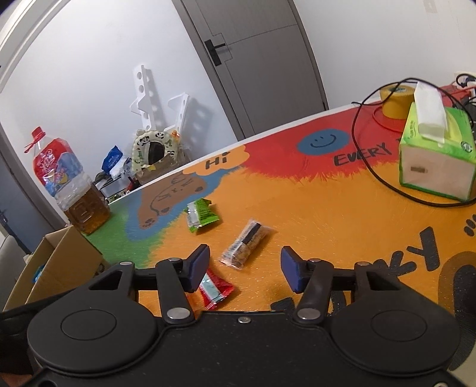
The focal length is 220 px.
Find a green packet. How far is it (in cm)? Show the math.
Pixel: (199, 212)
Endpoints: (193, 201), (205, 225)
Apparent span = sqrt((205 - 193)^2 + (225 - 201)^2) = 27 px
True span ≈ 3.8 cm
Distance from the camera = focal length * true span / apparent span = 220 * 3.8 / 27 = 31.0 cm
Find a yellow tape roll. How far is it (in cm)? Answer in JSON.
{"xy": [395, 108], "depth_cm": 31.7}
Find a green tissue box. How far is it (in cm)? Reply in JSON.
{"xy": [433, 167], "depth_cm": 16.9}
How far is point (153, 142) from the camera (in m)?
1.52
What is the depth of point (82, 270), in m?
0.25
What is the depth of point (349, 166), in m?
0.29
